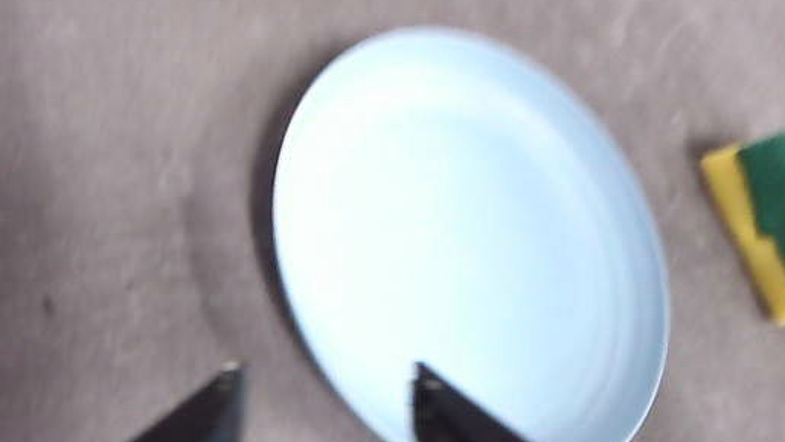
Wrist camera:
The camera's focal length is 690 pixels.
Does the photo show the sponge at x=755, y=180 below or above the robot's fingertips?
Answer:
above
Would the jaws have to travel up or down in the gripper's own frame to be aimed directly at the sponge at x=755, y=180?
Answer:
down
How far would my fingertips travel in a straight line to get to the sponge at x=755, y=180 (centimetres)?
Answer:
37.4 centimetres
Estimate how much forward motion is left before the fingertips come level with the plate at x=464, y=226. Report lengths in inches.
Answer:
7.7 inches
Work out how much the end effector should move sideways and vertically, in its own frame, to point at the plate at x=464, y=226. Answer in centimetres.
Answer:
6.4 centimetres to the right, then 3.4 centimetres down
